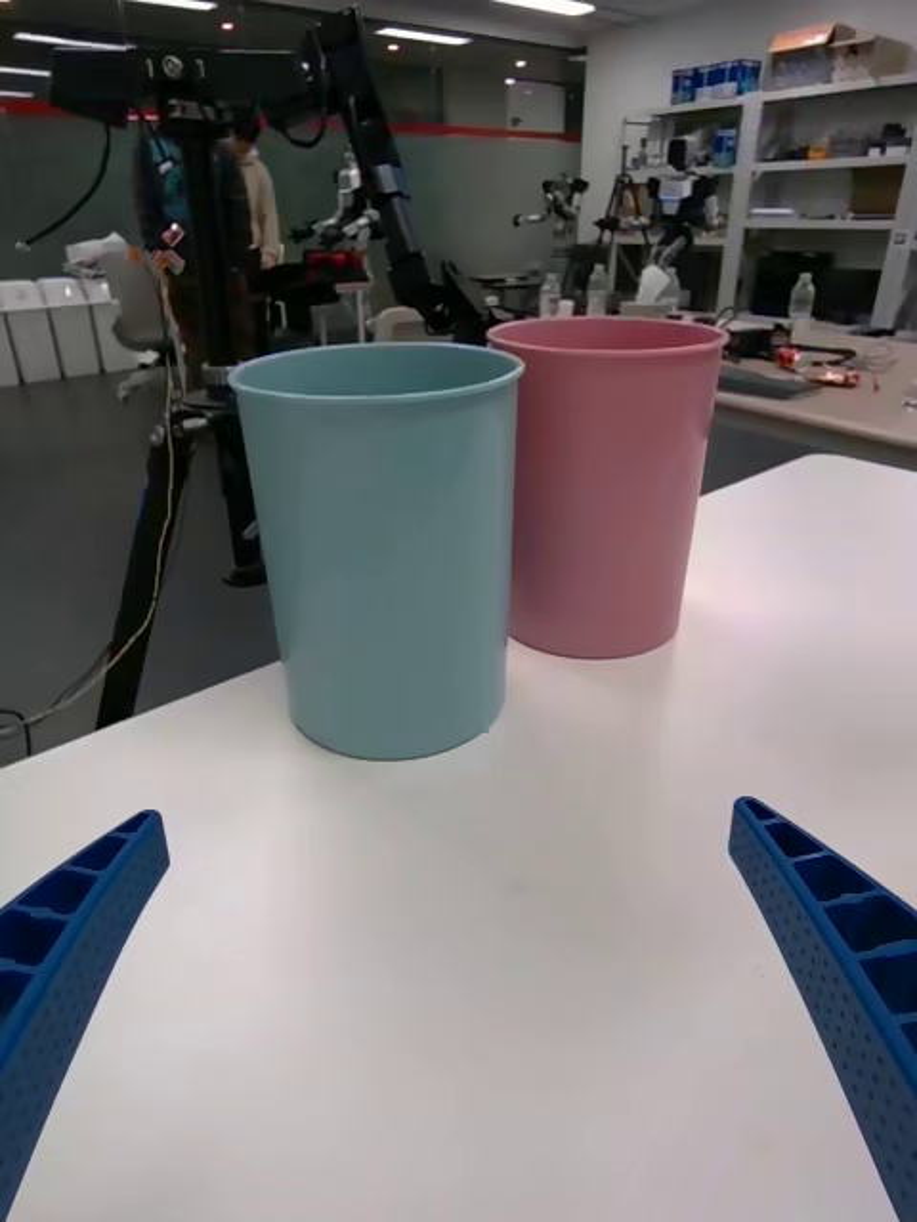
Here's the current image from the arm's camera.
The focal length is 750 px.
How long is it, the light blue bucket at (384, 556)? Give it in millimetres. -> 268 mm
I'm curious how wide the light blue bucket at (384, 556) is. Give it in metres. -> 0.145 m
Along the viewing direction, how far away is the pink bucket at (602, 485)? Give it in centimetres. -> 49.2 cm
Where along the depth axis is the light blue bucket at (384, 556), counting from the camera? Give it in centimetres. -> 39.5 cm
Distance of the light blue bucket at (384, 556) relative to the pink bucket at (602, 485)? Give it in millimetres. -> 174 mm
